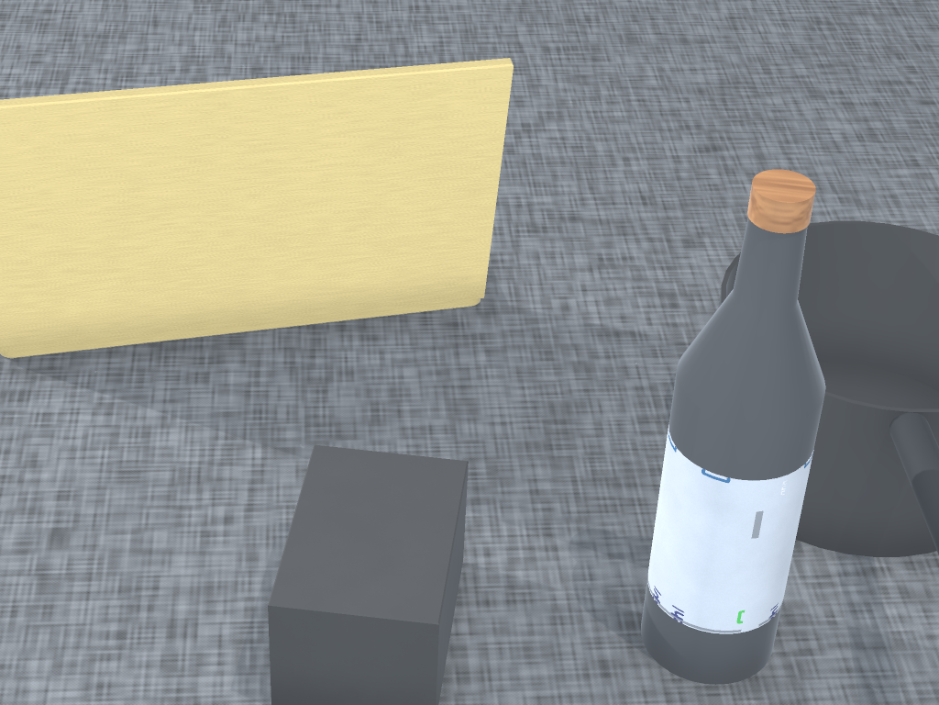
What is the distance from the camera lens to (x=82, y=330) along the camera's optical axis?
3.938 feet

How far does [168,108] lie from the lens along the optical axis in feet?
3.55

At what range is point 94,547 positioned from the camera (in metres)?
1.06

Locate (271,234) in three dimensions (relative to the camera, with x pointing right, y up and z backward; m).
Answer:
(-0.130, 0.078, -1.177)

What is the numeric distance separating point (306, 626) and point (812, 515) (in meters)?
0.33

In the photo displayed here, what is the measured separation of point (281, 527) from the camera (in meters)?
1.08

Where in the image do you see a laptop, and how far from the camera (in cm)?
[247,204], 115.2 cm

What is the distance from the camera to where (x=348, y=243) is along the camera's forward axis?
1.20 meters

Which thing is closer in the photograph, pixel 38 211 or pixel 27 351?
pixel 38 211

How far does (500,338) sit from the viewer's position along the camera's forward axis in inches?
49.07

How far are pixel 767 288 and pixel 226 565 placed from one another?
38.0cm

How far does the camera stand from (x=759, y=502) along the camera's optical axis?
91.5cm

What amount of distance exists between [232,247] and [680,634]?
403mm

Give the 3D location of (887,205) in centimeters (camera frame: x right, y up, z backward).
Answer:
(32.9, 11.6, -140.8)

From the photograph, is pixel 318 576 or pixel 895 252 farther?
pixel 895 252

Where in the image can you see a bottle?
(737,456)

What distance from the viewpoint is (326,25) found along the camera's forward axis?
161.6cm

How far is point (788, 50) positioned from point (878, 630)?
0.72 metres

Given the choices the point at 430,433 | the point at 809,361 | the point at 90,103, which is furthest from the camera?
the point at 430,433
